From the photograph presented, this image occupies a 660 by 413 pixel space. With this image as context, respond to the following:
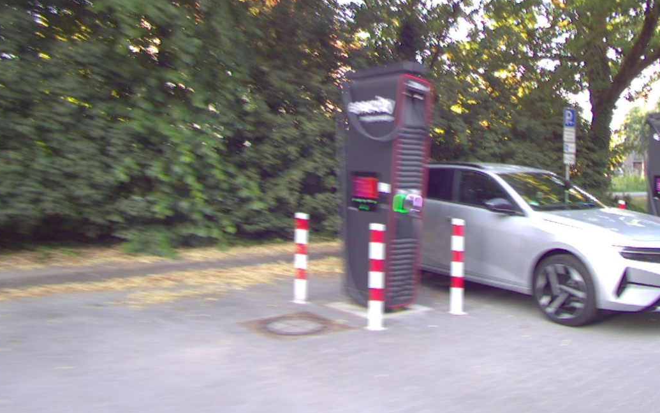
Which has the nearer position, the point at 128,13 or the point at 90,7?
the point at 90,7

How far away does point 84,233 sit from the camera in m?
8.86

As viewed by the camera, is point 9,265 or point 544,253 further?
point 9,265

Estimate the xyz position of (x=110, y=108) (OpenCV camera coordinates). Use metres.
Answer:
(-2.83, -1.22, 8.24)

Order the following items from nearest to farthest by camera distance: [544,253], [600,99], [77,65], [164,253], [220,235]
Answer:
[544,253], [77,65], [164,253], [220,235], [600,99]

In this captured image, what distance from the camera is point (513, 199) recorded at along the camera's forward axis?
21.2 feet

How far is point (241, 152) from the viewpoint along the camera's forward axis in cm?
961

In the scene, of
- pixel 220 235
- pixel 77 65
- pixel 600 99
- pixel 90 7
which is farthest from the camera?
pixel 600 99

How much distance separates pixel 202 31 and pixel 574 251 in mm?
5878

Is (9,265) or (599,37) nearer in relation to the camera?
(9,265)

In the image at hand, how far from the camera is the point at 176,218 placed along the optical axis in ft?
31.1

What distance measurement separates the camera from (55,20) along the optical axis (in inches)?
396

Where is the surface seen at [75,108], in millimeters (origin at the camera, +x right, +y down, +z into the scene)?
(-3145, -1170, 7962)

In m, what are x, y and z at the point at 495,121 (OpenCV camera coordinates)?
(3.53, -1.74, 13.31)

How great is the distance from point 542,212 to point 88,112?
5605mm

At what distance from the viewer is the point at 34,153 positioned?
25.1 ft

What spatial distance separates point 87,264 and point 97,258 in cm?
34

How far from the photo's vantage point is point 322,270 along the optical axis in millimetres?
8364

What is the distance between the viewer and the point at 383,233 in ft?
19.5

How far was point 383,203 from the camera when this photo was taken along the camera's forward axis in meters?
5.95

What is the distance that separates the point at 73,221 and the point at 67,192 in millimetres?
580

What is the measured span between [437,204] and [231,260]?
2846 mm

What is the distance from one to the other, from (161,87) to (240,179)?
1.64 m
